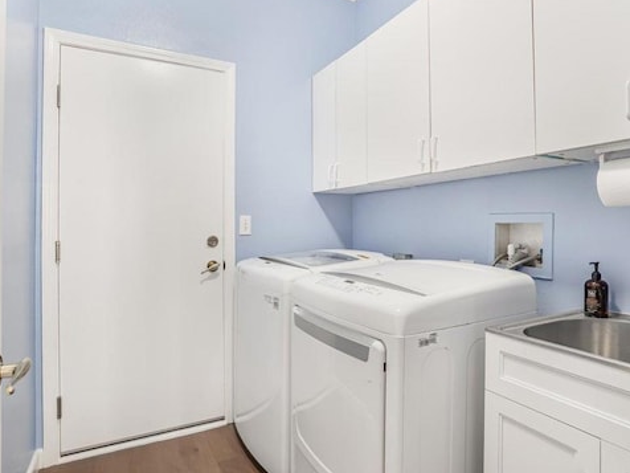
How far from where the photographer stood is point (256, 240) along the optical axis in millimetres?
2503

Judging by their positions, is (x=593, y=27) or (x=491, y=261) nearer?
(x=593, y=27)

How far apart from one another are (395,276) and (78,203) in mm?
1626

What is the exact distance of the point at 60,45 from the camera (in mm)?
1967

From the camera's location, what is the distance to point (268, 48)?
8.25 feet

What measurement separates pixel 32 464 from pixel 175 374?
0.71 m

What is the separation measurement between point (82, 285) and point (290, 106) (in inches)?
63.3

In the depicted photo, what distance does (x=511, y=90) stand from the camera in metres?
1.33

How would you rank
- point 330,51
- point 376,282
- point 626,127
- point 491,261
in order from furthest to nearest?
point 330,51 > point 491,261 > point 376,282 > point 626,127

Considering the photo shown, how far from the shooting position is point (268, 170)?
8.30ft

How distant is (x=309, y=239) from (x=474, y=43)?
157 cm

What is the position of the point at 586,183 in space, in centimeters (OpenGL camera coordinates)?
(100, 20, -145)

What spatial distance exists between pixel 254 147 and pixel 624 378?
2.11 meters

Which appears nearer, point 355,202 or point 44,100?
point 44,100

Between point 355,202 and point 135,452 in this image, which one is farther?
point 355,202

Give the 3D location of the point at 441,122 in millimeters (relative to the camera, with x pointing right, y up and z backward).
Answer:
(519, 470, -1621)

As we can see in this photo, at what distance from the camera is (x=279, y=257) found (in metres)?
2.21

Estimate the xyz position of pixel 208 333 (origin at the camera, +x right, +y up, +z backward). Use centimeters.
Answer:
(-62, -56, -233)

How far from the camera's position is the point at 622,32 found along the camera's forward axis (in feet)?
3.40

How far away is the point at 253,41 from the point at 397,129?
1.22 metres

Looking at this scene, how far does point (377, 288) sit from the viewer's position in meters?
1.39

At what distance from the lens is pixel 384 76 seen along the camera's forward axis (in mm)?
1940

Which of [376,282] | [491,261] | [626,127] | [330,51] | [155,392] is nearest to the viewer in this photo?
[626,127]
